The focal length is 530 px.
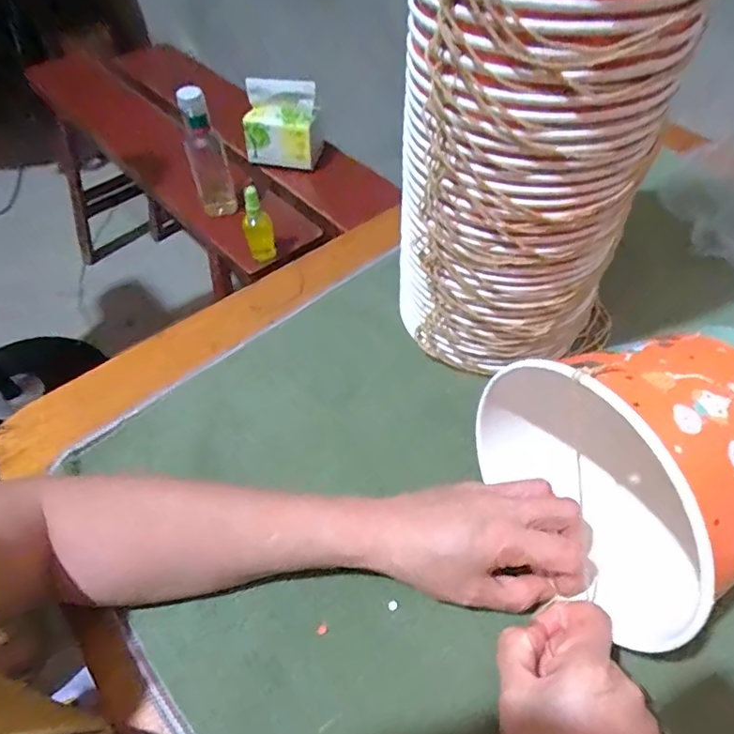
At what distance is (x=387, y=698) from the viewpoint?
30.3 centimetres

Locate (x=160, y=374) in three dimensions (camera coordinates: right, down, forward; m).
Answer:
(-0.186, 0.008, 0.485)

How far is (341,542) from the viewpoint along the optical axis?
1.043 feet

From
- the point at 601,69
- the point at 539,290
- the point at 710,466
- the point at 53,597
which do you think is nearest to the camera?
the point at 710,466

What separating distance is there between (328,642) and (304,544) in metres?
0.065

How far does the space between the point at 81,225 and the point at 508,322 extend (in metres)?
1.611

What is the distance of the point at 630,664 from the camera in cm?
32.0

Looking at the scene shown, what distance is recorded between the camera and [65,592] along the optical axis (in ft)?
1.021

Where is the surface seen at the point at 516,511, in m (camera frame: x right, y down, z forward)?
(0.092, 0.089, 0.323)

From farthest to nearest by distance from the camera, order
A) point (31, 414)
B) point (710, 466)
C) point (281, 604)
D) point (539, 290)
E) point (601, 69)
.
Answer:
point (31, 414), point (539, 290), point (281, 604), point (601, 69), point (710, 466)

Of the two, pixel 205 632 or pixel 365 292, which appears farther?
pixel 365 292

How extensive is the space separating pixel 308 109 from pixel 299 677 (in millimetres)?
980

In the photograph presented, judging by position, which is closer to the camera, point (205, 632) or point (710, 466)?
point (710, 466)

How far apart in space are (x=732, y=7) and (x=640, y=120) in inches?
15.24

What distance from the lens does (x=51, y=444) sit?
448 millimetres

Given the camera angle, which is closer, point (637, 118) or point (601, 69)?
point (601, 69)

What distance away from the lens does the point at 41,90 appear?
1.004 m

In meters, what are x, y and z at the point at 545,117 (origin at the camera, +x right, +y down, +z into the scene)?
(0.096, -0.134, 0.291)

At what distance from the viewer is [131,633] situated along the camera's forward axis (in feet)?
1.091

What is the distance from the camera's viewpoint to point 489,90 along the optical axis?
287 millimetres

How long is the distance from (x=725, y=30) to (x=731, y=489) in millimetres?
550

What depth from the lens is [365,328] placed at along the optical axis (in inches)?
19.22

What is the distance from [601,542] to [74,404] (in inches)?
16.98
